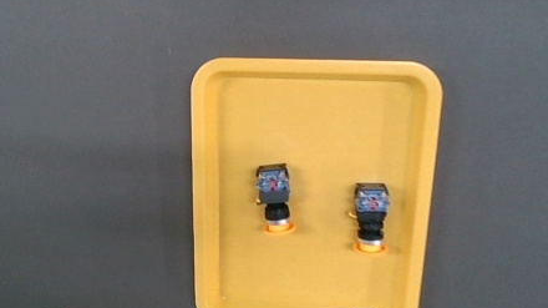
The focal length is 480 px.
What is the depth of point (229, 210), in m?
0.59
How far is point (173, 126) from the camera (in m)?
0.58
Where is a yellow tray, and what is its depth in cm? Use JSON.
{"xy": [349, 124], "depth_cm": 54.4}
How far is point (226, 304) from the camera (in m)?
0.62
